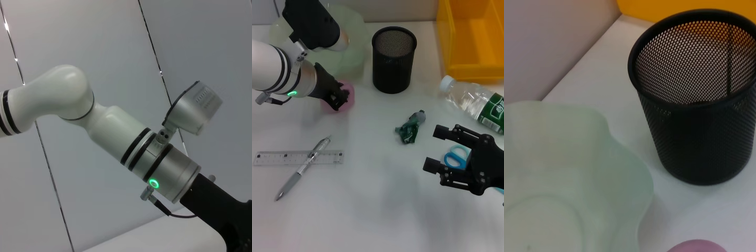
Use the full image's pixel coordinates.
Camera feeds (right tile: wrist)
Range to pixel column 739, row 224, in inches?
9 inches
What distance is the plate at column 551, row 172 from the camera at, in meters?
0.28 meters
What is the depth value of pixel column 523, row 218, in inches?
11 inches
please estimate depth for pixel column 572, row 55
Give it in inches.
15 inches
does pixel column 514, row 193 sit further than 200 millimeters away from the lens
yes
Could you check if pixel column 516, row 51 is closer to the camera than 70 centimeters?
yes
